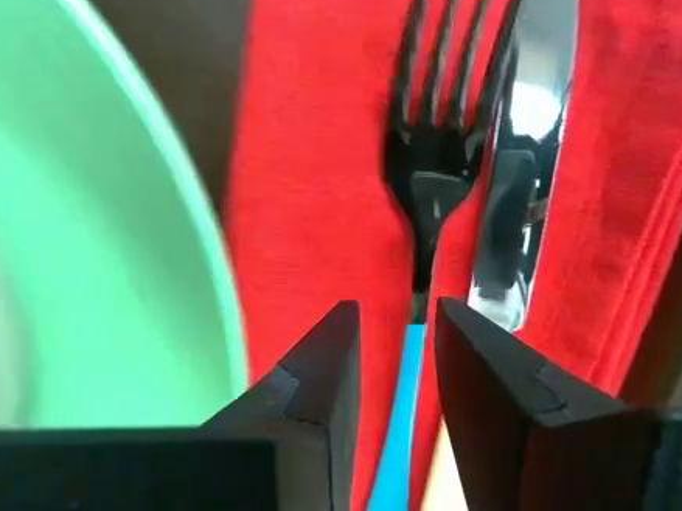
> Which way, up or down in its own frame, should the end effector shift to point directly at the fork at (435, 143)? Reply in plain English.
For pointing at the fork at (435, 143), the required vertical shift in the gripper frame is up.
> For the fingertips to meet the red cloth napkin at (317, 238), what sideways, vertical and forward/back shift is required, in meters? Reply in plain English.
You'd move 0.019 m left, 0.005 m up and 0.034 m forward.
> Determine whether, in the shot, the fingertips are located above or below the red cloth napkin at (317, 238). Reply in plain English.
In the shot, the fingertips are below the red cloth napkin at (317, 238).
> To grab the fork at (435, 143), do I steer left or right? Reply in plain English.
Right, that's it.
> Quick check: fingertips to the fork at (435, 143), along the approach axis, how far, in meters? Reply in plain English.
Roughly 0.032 m ahead of the tips.
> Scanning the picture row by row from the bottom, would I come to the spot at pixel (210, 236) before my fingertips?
No.
